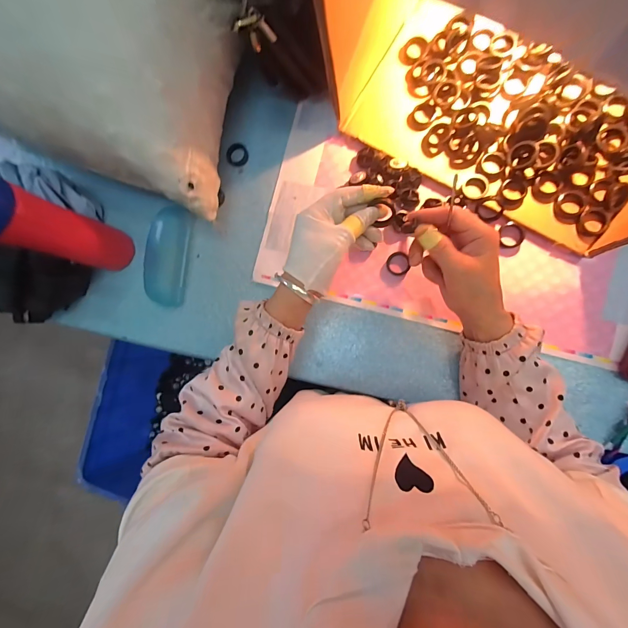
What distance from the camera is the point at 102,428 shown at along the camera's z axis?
94.0 centimetres

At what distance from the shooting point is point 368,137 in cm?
43.5

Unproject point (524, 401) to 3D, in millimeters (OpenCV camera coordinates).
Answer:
(232, 97, 334)

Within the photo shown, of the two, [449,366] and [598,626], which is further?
[449,366]

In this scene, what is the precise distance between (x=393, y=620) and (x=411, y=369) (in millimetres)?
303

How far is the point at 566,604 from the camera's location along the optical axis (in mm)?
143

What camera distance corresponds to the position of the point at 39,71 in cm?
32.1

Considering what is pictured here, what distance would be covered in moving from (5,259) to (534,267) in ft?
2.324

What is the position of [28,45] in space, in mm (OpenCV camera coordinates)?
(-290, -273, 307)

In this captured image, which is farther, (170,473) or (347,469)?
(170,473)

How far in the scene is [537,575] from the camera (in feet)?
0.495

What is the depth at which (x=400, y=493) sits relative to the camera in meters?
0.210

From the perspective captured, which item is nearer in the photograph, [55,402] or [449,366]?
[449,366]

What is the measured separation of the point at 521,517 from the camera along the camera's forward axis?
0.195m

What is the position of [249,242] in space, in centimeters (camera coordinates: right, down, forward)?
(-9.8, -11.0, 46.4)

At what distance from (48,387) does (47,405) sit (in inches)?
3.45

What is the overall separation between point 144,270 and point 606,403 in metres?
0.660

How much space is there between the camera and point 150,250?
0.468 meters

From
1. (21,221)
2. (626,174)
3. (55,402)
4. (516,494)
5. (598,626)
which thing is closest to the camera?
(598,626)

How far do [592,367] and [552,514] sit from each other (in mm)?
266

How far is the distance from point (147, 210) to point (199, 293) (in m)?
0.171

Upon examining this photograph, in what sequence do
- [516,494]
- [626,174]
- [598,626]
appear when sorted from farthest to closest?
[626,174] > [516,494] > [598,626]

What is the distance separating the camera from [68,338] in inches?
54.40
